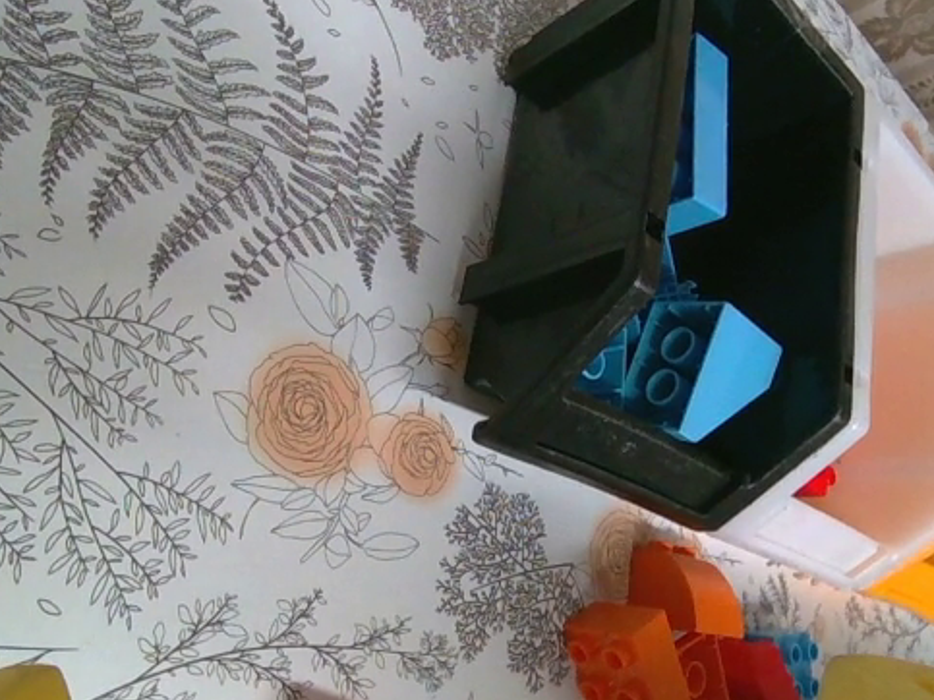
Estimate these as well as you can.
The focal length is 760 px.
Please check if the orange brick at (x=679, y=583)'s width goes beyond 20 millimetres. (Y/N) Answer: Y
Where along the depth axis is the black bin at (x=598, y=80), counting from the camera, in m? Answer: 0.241 metres
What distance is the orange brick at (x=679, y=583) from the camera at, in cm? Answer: 28.1 centimetres
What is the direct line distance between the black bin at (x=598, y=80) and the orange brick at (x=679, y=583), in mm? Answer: 179 millimetres
